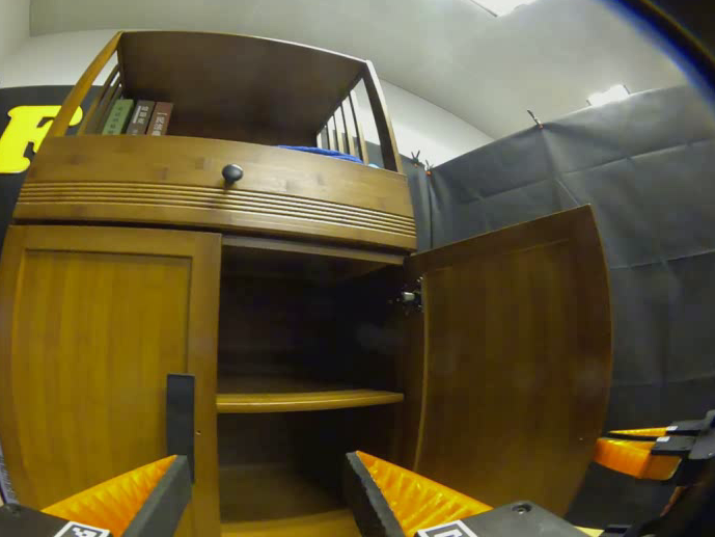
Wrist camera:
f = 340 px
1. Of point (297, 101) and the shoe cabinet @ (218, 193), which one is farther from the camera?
point (297, 101)
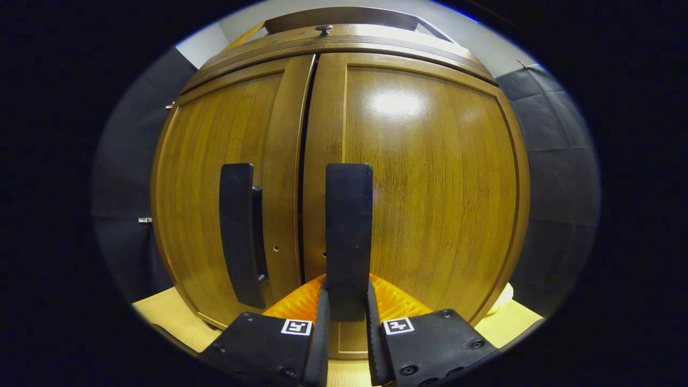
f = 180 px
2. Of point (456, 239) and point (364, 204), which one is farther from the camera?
point (456, 239)
